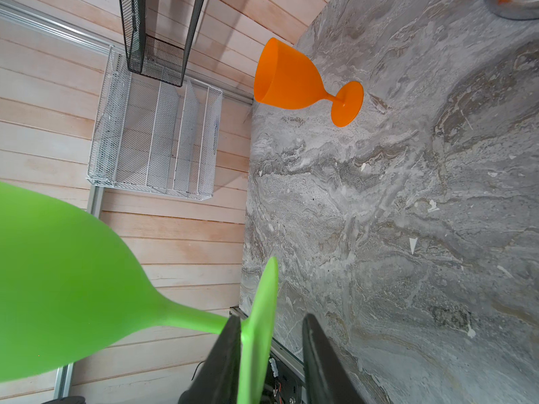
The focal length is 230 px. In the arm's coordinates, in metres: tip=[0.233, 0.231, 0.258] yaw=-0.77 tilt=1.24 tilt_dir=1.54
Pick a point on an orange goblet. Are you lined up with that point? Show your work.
Orange goblet: pixel (289, 87)
Spot straight below the gripper: (507, 298)
Gap right in the image ≈ -0.124 m
Gap up in the image ≈ 0.259 m
Image right, in the arm's axes = (cos(yaw), sin(yaw)) = (cos(-0.77), sin(-0.77)) = (0.718, -0.696)
Image up, in the arm's axes = (-sin(yaw), cos(yaw)) = (0.696, 0.718)
Move = gap right × image right + gap up × image up = -0.124 × (0.718, -0.696) + 0.259 × (0.696, 0.718) = (0.091, 0.272) m
New position = tip + move = (0.233, 0.231) + (0.091, 0.272) = (0.324, 0.503) m
Distance to move = √(0.091² + 0.272²) = 0.287 m
Lined up (within 0.02 m)? 0.287 ≥ 0.02, so no
